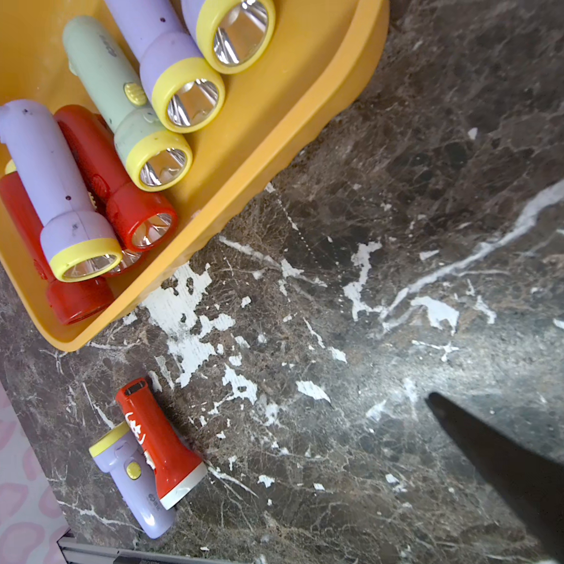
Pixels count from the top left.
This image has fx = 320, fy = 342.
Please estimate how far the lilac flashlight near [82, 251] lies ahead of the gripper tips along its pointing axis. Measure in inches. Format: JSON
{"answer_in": 5.1}
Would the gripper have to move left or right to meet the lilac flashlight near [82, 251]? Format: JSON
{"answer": "left"}
